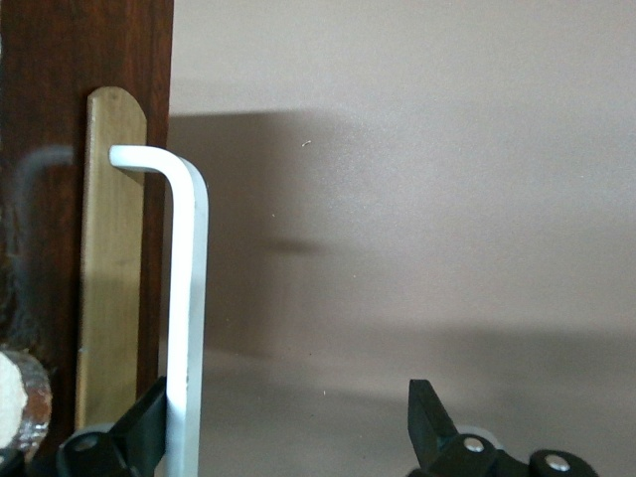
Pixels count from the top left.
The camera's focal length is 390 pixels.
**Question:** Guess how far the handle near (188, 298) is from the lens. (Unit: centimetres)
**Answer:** approx. 12.9 centimetres

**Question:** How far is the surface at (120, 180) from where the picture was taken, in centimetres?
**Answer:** approx. 14.3 centimetres

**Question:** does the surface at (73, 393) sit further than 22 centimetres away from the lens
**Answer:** no

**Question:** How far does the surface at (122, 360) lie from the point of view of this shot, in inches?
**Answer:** approx. 5.7 inches

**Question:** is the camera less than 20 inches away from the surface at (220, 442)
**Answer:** yes

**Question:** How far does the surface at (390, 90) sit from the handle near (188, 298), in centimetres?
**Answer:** approx. 19.7 centimetres

